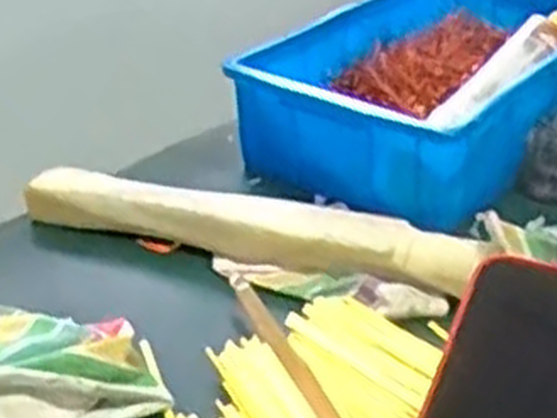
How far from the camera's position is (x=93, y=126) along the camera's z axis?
1493 millimetres

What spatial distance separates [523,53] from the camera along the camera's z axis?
0.76m

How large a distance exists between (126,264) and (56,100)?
78.4cm

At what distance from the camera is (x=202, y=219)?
0.70 metres

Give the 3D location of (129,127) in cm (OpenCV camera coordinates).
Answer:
(-21.4, -11.7, 151.8)

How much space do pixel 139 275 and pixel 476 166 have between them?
236mm

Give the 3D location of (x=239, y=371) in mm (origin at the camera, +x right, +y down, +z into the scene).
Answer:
(-21, 89, 583)

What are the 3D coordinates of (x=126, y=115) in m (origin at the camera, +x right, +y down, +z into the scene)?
(-0.218, -0.133, 1.510)

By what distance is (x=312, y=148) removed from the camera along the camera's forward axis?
0.77m

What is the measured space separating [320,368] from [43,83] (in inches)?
37.91

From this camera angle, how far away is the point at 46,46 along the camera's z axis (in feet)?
4.64

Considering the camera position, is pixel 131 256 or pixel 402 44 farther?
pixel 402 44

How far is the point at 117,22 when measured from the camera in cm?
144.8

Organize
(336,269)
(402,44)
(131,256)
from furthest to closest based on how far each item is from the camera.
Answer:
(402,44)
(131,256)
(336,269)

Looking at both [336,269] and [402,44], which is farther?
[402,44]

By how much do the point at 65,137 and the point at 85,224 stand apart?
2.543ft

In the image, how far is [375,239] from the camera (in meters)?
0.66

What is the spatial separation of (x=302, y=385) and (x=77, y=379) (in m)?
0.12

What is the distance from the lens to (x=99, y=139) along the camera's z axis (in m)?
1.50

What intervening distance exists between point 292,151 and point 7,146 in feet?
2.57

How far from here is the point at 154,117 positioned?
1527 mm

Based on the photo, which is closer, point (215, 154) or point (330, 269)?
point (330, 269)

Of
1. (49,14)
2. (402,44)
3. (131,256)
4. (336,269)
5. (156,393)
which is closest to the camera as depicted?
(156,393)
